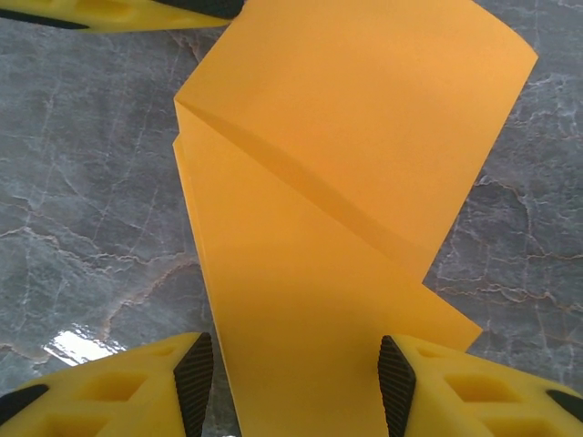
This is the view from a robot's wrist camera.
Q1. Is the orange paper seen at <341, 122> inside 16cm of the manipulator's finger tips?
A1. yes

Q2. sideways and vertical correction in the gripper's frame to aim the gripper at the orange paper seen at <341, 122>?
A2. right: 1.6cm and up: 4.7cm

